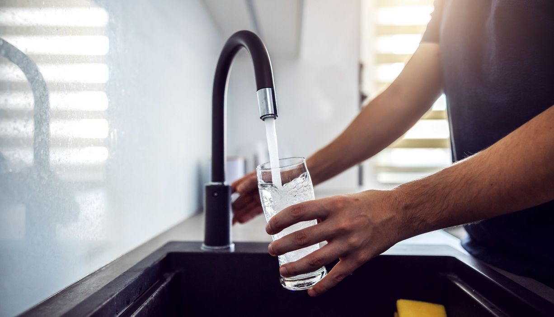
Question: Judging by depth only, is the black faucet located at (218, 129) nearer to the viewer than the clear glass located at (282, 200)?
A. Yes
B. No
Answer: B.

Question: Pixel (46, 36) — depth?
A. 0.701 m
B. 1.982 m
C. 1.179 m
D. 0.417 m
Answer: D.

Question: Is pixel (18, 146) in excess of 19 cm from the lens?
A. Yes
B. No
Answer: A.

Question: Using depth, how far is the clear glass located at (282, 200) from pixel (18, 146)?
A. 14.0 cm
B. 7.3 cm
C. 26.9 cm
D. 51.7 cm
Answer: C.

